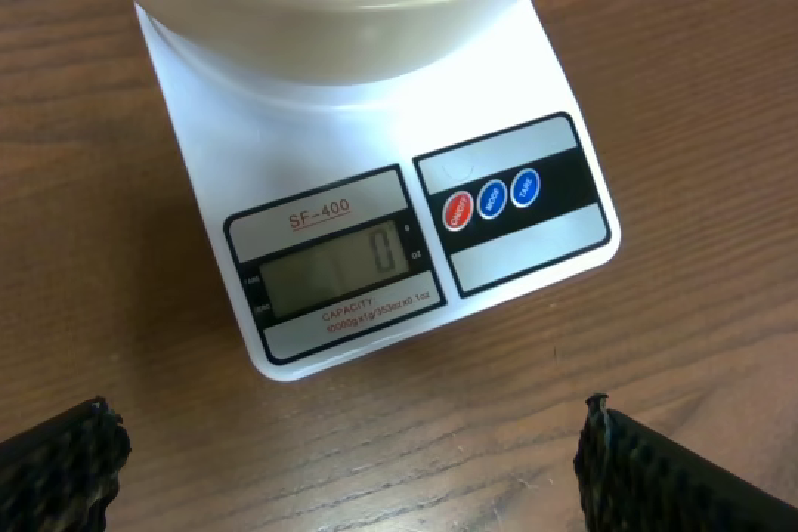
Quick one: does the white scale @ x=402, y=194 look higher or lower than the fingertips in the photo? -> higher
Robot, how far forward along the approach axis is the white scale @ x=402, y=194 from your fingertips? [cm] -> 9.8 cm
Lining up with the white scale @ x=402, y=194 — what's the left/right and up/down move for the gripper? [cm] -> right by 1.8 cm, up by 1.9 cm
